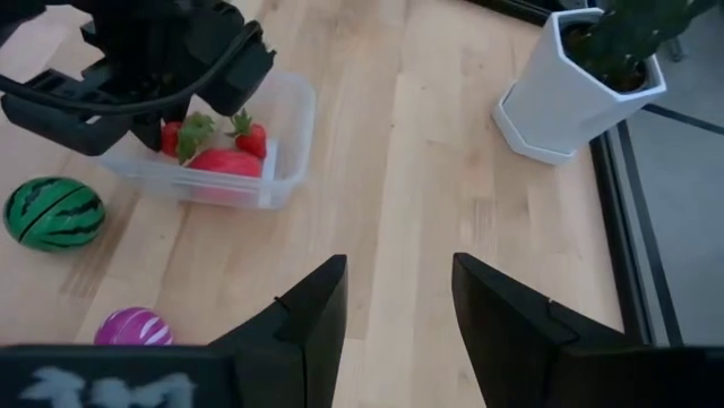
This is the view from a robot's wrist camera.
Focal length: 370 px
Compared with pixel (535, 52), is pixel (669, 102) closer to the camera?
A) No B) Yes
A

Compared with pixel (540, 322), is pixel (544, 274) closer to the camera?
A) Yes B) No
B

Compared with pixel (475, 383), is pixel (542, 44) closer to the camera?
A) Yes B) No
B

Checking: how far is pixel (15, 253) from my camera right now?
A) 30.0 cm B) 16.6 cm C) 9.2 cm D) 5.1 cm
A

